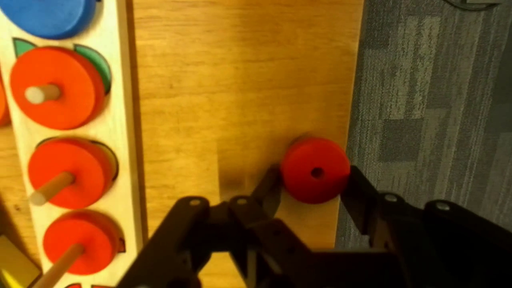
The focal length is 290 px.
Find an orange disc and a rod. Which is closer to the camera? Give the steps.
Orange disc: at (316, 165), depth ~ 14.9 cm
Rod: at (52, 188), depth ~ 12.8 cm
Compare the depths: 12.8 < 14.9
Answer: rod
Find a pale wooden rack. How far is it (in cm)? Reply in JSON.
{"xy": [122, 132], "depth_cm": 14.5}
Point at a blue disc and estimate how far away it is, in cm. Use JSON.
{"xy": [50, 16], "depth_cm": 11.8}
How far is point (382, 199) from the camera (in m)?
0.127
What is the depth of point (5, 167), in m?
0.161
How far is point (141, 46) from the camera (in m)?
0.144
